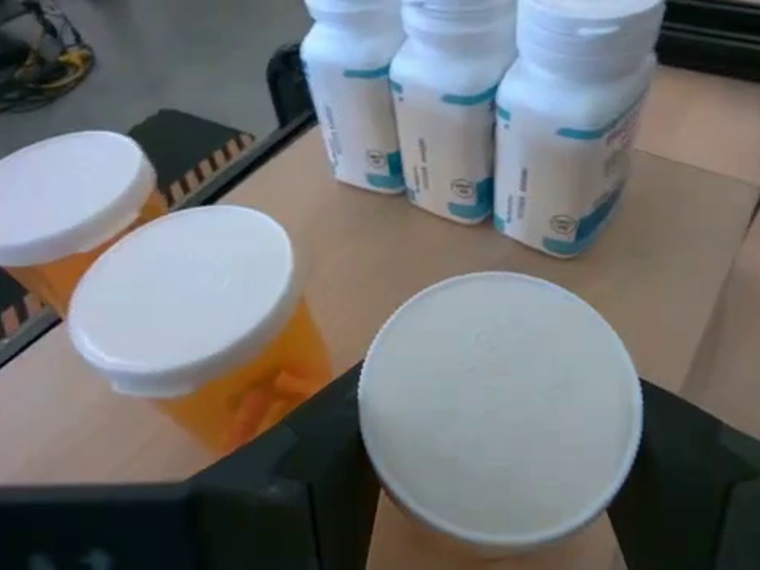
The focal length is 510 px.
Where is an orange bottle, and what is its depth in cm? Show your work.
Location: (497, 415)
Edge pixels: (366, 360), (634, 457)
Size in pixels = √((634 − 366)² + (457 − 360)²) = 285 px
Actual size ≈ 4.2 cm
Depth = focal length × actual size ÷ size in pixels = 510 × 4.2 ÷ 285 = 7.5 cm
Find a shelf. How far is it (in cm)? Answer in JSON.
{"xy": [687, 190], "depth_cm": 24.0}
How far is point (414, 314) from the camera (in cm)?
8.4
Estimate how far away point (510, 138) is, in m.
0.175
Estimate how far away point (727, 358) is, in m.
0.242
